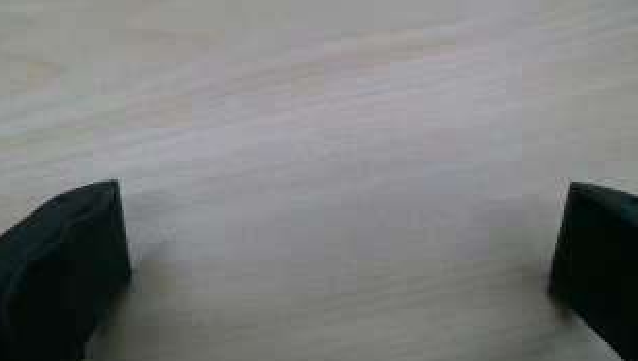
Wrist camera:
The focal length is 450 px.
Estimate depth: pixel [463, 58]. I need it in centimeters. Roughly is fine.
I'd estimate 13 cm.
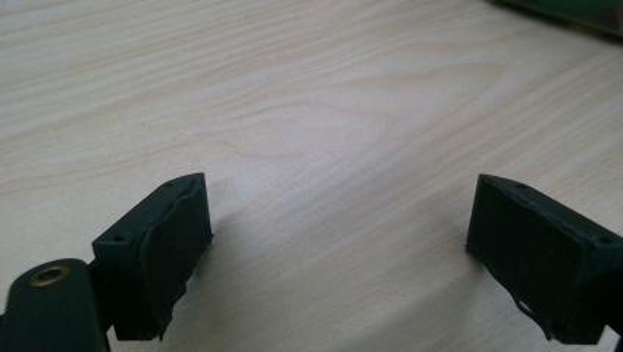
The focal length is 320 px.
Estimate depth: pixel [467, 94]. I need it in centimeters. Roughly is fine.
I'd estimate 13 cm.
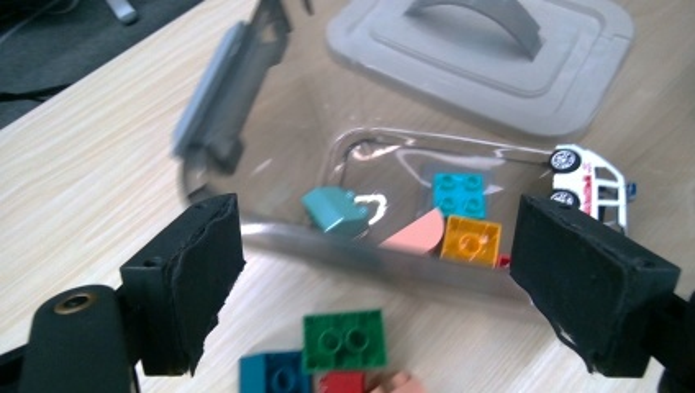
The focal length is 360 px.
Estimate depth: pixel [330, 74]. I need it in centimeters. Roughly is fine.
I'd estimate 33 cm.
